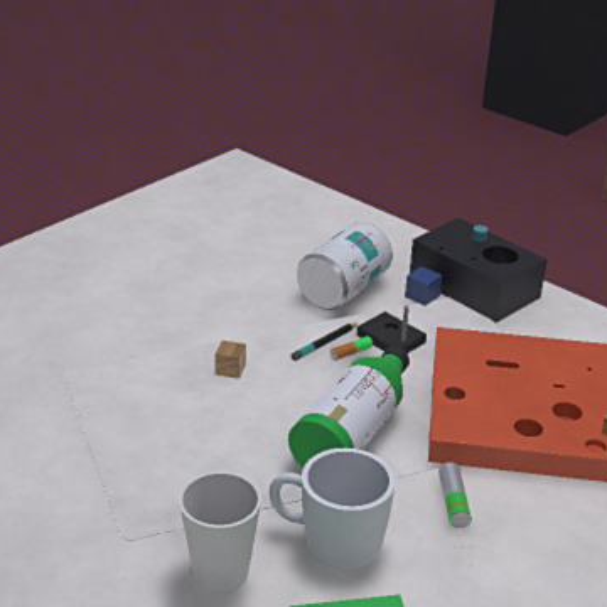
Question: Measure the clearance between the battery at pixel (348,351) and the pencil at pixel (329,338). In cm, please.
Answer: 1.7 cm

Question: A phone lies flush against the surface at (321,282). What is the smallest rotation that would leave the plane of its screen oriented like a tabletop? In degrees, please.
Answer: 90 deg

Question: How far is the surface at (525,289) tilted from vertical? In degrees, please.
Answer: 0 deg

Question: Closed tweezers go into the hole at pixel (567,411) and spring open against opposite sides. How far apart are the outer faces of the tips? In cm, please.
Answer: 3.1 cm

